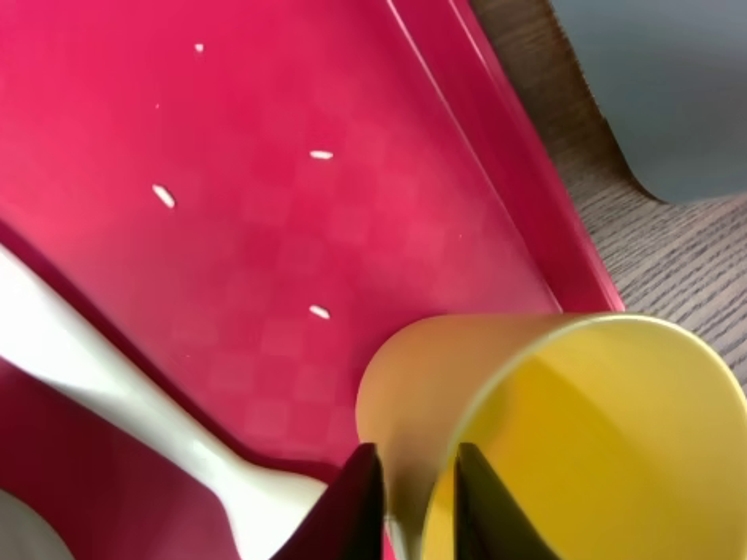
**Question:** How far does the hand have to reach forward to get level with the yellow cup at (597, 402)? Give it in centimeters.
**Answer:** 3.8cm

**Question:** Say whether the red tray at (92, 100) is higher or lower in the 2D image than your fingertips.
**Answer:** higher

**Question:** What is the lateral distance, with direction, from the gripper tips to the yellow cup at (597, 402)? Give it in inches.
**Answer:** right 1.8in

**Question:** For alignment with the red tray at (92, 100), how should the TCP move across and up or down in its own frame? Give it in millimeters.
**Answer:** left 86mm and up 57mm

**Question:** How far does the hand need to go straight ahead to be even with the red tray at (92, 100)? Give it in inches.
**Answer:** 2.8in

